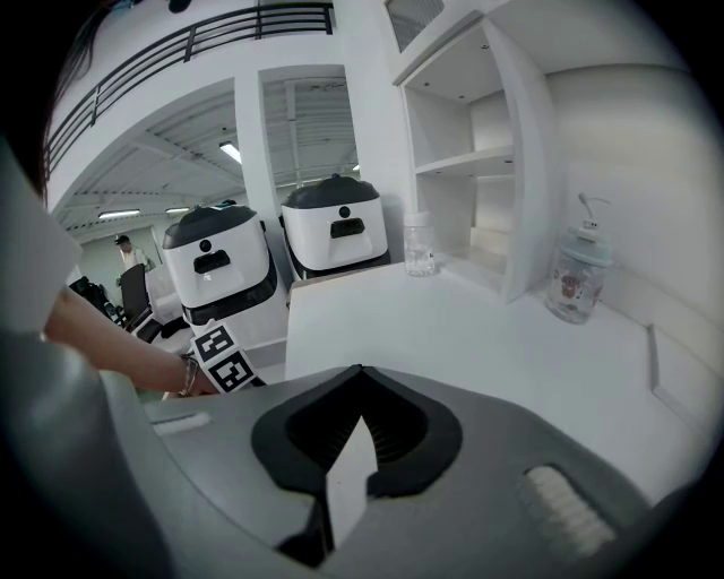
Q: If I'm looking through this camera, how far away is the point at 419,407, in mm? Digits only.
A: 60
Q: Is the point at 456,241 or the point at 326,152 the nearer one?
A: point at 456,241
Q: How far apart, point to point, are the point at 419,407 and the point at 456,241, in mm? Digits only.
A: 543
Q: distance from the point at 326,152 to the point at 367,165, in mm? Digits only.
A: 3505
Q: Checking: how far is the point at 350,321 from my camera right now, in mm? Digits only.
A: 282
Q: Estimate the camera's range to the point at 367,165. Use mm. Digits only.
A: 1172
Q: how far is the point at 419,275 from the point at 457,143 in real life
Use mm. Digits only.
A: 412
Q: Camera-to-point at 457,143 range, in mm? Digits only.
A: 375
